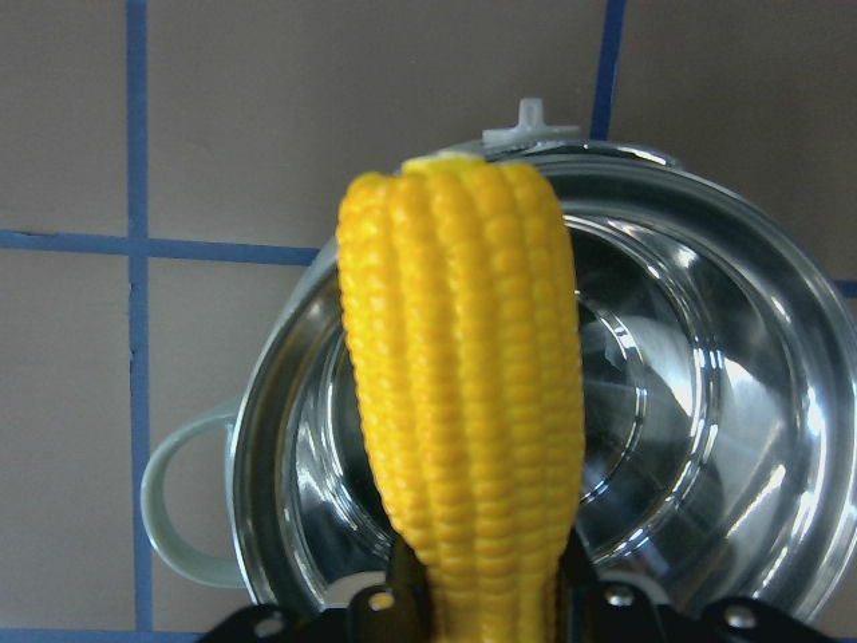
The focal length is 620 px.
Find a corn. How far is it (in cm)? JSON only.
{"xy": [457, 268], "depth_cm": 11.3}
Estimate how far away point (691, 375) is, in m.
0.30
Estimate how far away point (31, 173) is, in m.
0.32
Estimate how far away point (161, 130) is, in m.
0.32
